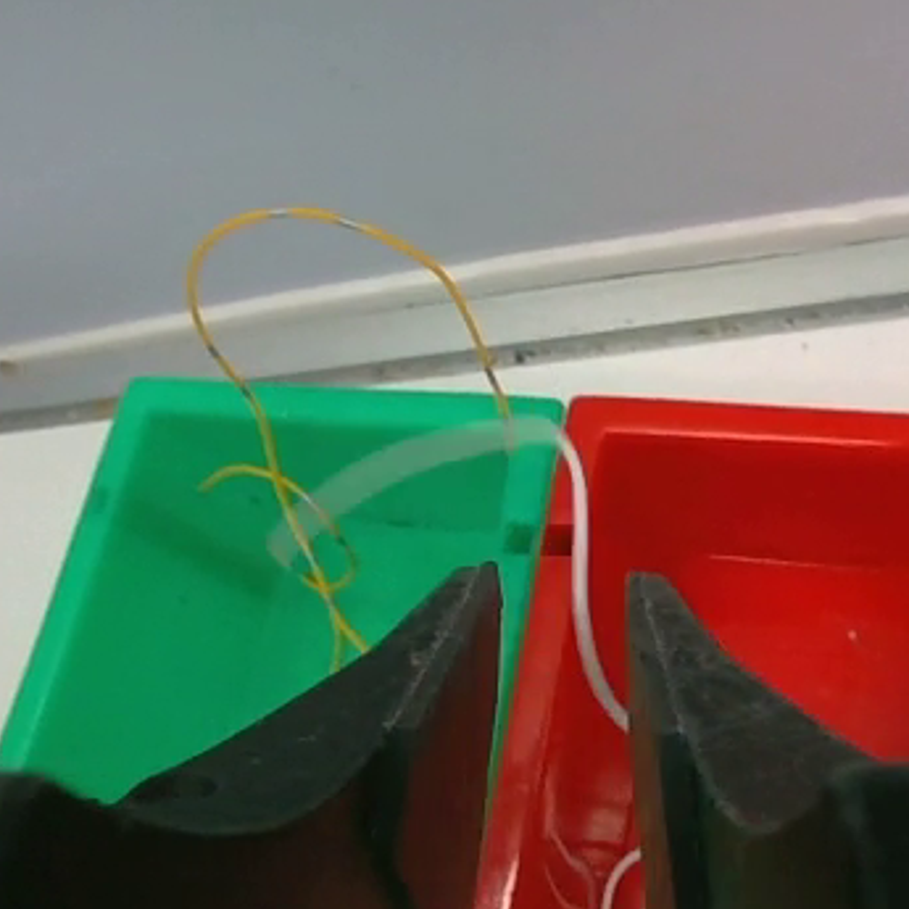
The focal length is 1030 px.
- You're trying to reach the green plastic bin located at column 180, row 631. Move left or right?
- Left.
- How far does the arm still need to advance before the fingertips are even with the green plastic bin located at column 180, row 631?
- 0.059 m.
